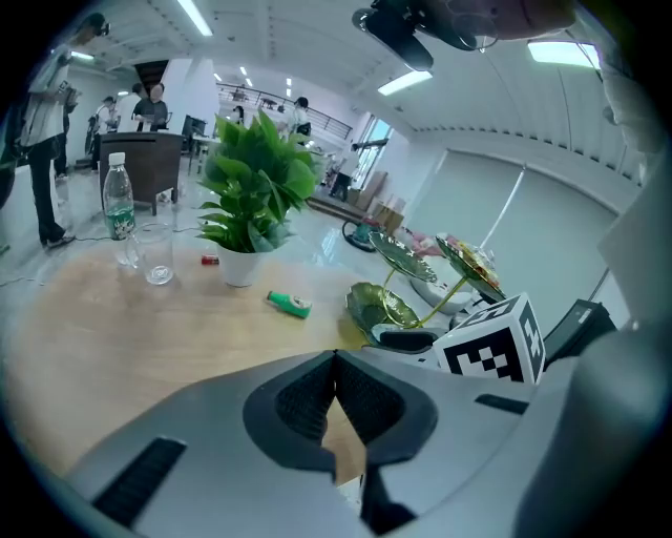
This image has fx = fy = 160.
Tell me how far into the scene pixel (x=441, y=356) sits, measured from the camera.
approximately 0.104 metres

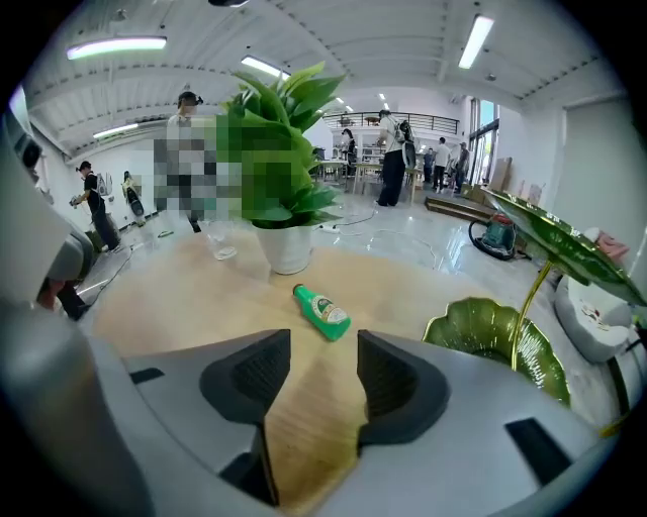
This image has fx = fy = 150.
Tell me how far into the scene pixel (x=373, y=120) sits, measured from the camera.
approximately 3.549 metres

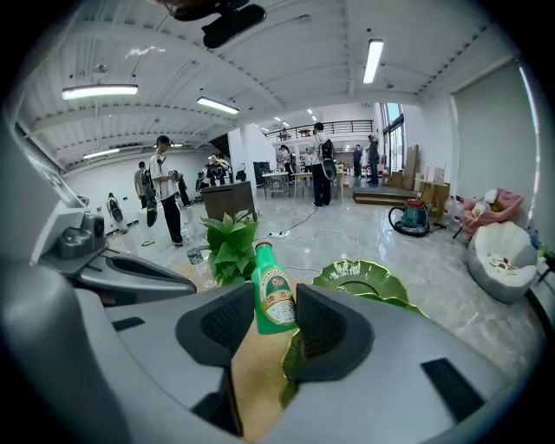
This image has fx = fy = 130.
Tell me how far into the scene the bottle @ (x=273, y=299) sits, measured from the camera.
approximately 0.096 metres

